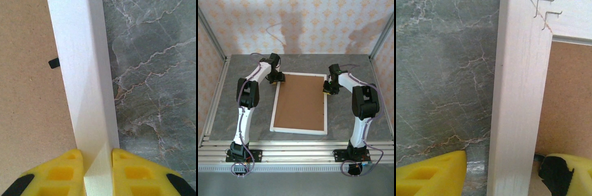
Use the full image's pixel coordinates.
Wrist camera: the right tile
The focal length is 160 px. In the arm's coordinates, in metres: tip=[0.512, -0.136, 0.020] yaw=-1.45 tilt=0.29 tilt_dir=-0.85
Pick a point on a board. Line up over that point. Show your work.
Board: at (586, 102)
Spot straight below the gripper: (509, 157)
Gap right in the image ≈ 0.041 m
Gap up in the image ≈ 0.032 m
Image right, in the arm's axes = (cos(yaw), sin(yaw)) = (cos(-1.45), sin(-1.45)) = (0.121, -0.993)
Image up, in the arm's axes = (-sin(yaw), cos(yaw)) = (0.993, 0.121)
Move = gap right × image right + gap up × image up = 0.041 × (0.121, -0.993) + 0.032 × (0.993, 0.121) = (0.037, -0.037) m
Target = tip + move = (0.512, -0.136) + (0.037, -0.037) = (0.549, -0.173) m
Distance to move = √(0.037² + (-0.037)²) = 0.052 m
Lined up to begin with (within 0.02 m)? 0.052 ≥ 0.02, so no
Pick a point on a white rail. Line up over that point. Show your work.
White rail: at (519, 102)
Spot straight below the gripper: (509, 157)
Gap right in the image ≈ 0.001 m
Gap up in the image ≈ 0.039 m
Image right, in the arm's axes = (cos(yaw), sin(yaw)) = (cos(-1.45), sin(-1.45)) = (0.121, -0.993)
Image up, in the arm's axes = (-sin(yaw), cos(yaw)) = (0.993, 0.121)
Move = gap right × image right + gap up × image up = 0.001 × (0.121, -0.993) + 0.039 × (0.993, 0.121) = (0.039, 0.004) m
Target = tip + move = (0.512, -0.136) + (0.039, 0.004) = (0.551, -0.132) m
Distance to move = √(0.039² + 0.004²) = 0.039 m
Lined up to begin with (within 0.02 m)? 0.039 ≥ 0.02, so no
